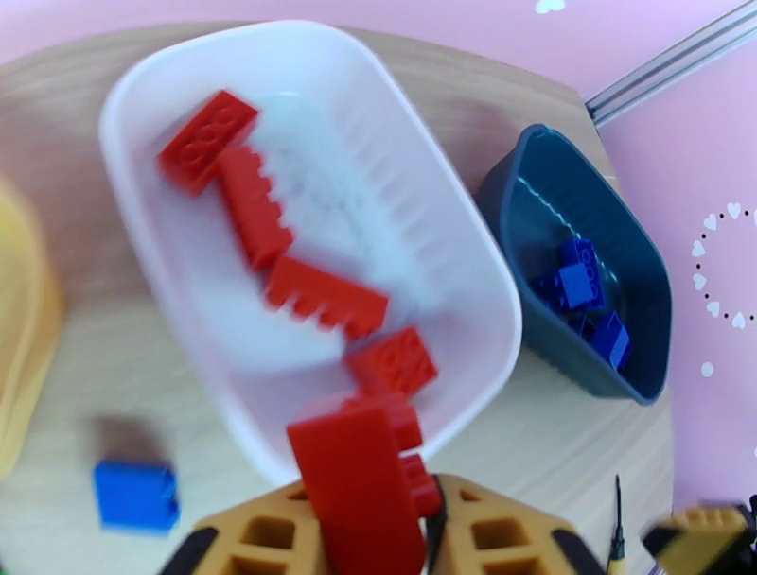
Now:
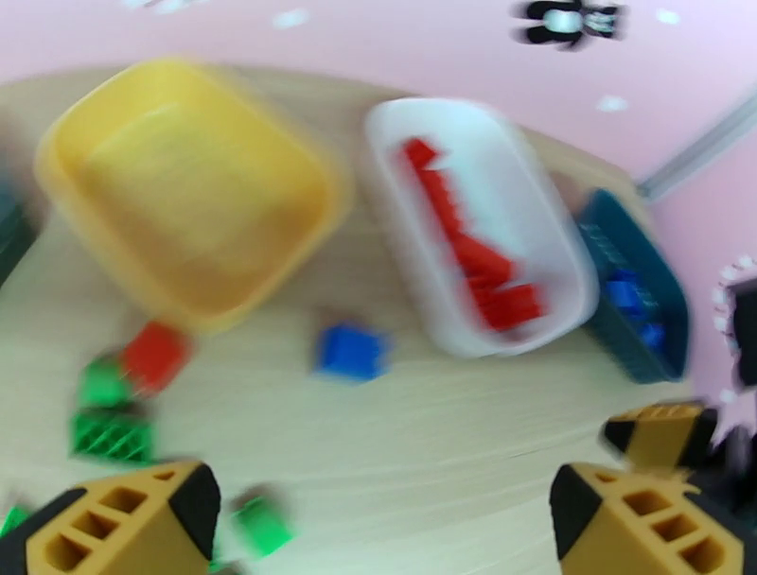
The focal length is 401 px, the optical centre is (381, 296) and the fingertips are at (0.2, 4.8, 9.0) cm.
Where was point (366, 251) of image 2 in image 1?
[143, 310]
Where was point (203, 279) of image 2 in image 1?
out of view
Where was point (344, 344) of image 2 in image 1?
[117, 488]
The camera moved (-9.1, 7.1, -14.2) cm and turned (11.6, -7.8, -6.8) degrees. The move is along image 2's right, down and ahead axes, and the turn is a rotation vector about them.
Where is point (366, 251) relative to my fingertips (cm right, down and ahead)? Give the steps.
Match in image 1: (143, 310)
Lens distortion: too large to triangulate
Depth ≈ 33.9 cm
Right of the camera = (x - centre x) * depth / focal length = (366 - 381) * 33.9 / 401 = -1.3 cm
Down from the camera = (y - centre y) * depth / focal length = (251 - 296) * 33.9 / 401 = -3.8 cm
Offset = (right, down, depth) - fingertips = (-1.3, -3.8, 33.9) - (0.2, 4.8, 9.0) = (-1.5, -8.6, 24.9) cm
Between the fingers? no
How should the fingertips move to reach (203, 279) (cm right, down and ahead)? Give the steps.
Match in image 1: out of view, so can't triangulate
Depth ≈ 27.8 cm
Right of the camera ≈ -13.4 cm
Down from the camera ≈ -1.3 cm
Offset = (right, down, depth) - fingertips = (-13.4, -1.3, 27.8) - (0.2, 4.8, 9.0) = (-13.6, -6.1, 18.8) cm
Between the fingers? no
